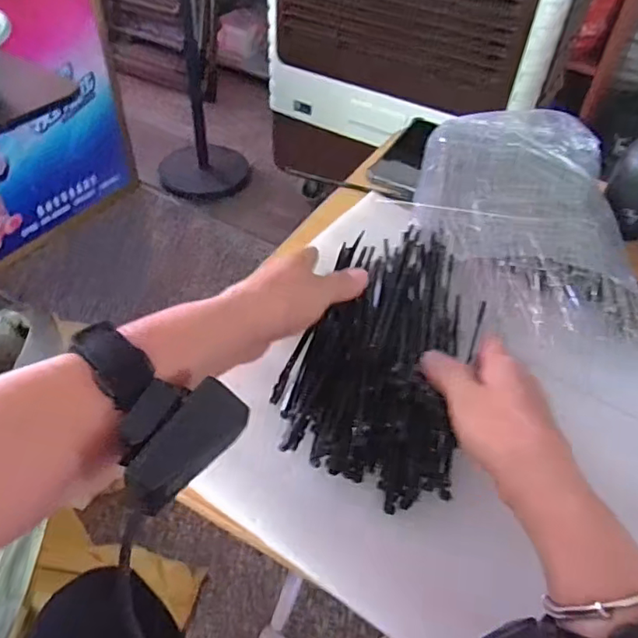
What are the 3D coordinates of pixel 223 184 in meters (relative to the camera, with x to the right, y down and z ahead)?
(-0.327, -0.464, 1.888)

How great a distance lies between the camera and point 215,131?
7.128 ft

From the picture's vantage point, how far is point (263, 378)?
0.422 m

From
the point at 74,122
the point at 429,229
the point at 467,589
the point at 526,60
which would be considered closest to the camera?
the point at 467,589

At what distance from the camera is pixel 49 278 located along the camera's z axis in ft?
5.011

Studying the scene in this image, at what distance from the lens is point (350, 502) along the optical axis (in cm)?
36.7

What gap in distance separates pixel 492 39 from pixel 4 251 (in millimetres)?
1359

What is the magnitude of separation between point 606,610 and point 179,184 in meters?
1.800

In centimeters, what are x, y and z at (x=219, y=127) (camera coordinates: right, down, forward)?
(-39.1, -75.7, 216.8)

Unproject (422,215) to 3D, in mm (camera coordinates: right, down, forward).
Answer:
(102, -103, 544)

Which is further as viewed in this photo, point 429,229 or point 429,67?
point 429,67

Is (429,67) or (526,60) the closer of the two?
(526,60)

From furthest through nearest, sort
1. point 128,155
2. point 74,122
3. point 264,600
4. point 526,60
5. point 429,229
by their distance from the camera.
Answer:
point 128,155
point 74,122
point 526,60
point 264,600
point 429,229

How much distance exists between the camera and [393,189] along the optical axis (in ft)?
2.093

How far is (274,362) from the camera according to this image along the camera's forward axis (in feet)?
1.419

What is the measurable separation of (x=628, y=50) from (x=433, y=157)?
195.0 cm

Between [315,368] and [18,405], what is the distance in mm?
211

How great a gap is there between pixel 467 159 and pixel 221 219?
4.279 feet

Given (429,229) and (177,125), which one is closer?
(429,229)

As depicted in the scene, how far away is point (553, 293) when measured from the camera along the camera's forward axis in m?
0.465

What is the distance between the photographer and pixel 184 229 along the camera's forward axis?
174.5 cm

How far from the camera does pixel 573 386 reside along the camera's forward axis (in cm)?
43.7

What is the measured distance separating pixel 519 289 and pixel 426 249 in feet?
0.296
